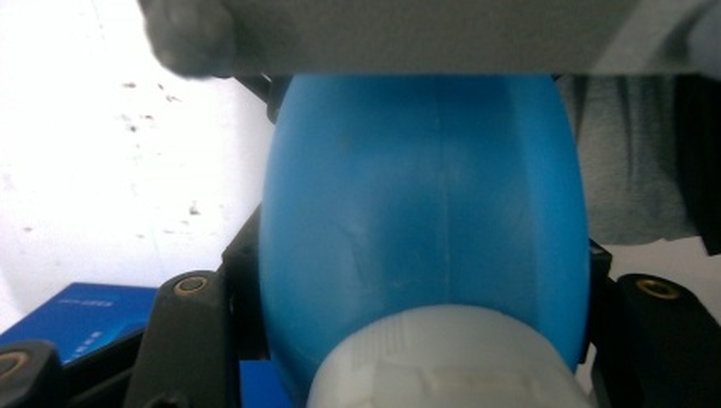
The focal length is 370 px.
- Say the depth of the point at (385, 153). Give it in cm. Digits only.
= 6.4
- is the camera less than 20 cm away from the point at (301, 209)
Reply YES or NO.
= YES
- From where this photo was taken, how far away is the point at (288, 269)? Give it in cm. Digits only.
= 7.0
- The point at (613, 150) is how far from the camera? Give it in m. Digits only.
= 0.356
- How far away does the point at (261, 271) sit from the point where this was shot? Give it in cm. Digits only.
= 7.6
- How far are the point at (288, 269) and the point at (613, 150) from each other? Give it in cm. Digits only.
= 39.1
